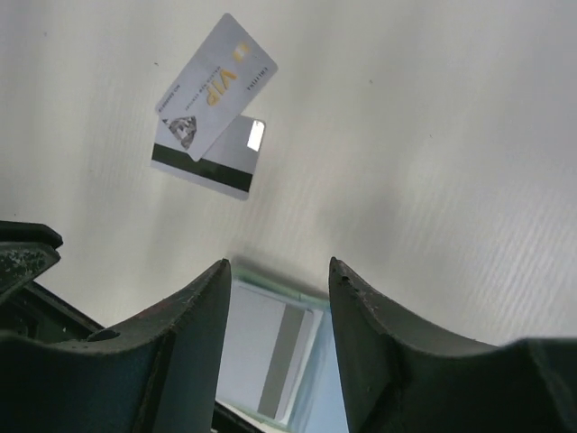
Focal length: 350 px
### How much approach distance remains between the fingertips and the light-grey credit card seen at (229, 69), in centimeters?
14.3 centimeters

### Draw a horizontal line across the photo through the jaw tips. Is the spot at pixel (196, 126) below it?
No

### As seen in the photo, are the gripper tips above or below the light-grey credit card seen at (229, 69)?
Below

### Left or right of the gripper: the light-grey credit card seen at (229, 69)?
Left

